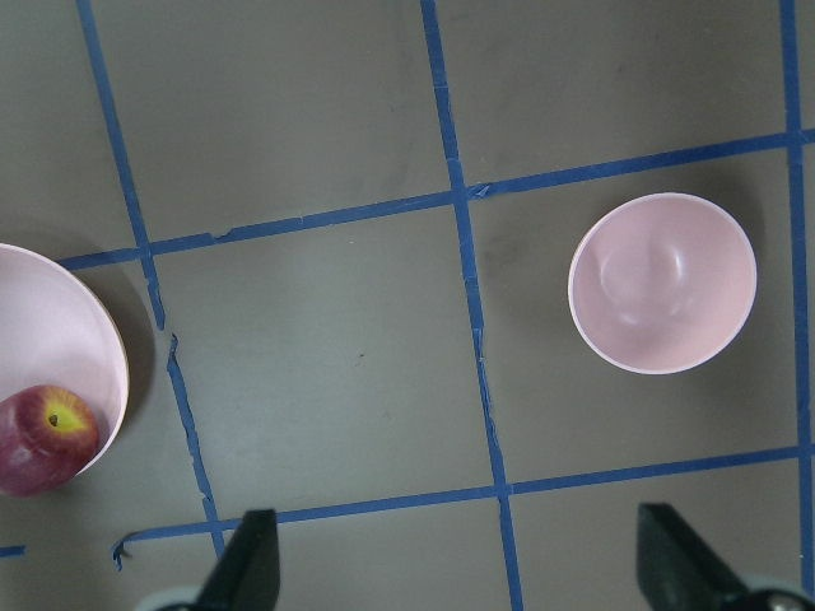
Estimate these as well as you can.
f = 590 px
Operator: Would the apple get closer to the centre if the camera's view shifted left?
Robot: yes
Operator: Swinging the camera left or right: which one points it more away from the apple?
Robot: right
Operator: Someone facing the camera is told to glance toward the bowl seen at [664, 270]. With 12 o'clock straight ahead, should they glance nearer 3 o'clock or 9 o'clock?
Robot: 9 o'clock
